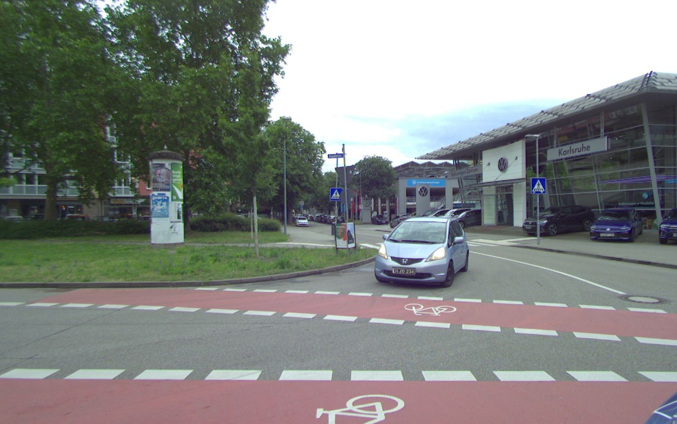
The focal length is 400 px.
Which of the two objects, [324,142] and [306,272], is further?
[324,142]

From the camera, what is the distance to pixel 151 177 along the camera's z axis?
58.2 ft

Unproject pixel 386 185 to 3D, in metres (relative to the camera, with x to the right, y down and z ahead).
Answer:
(8.08, -4.35, 67.38)

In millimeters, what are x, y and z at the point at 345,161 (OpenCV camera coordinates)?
(262, -1729, 14399)

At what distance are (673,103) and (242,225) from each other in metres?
30.7

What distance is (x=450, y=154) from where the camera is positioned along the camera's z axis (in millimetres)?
40404

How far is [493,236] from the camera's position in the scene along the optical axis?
24.5m

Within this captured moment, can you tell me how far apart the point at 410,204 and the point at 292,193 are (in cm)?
2096

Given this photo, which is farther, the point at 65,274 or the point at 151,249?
the point at 151,249

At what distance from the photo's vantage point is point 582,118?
25094 millimetres

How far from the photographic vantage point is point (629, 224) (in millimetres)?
18501

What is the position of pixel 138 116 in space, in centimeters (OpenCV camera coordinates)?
(-1064, -491, 2160)

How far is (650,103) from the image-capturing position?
23.1 metres

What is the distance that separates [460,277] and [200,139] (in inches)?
835

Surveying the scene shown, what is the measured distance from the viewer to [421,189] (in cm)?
4582

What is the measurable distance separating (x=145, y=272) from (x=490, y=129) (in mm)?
26353

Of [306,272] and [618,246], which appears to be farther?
[618,246]

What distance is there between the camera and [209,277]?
9547 millimetres

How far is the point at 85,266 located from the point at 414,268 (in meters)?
9.86

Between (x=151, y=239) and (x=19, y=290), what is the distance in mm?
8989

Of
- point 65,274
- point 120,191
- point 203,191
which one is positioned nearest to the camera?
point 65,274

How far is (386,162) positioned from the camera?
67829mm

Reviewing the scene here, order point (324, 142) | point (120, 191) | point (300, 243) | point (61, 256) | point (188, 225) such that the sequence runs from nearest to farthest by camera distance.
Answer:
point (61, 256) < point (300, 243) < point (188, 225) < point (120, 191) < point (324, 142)
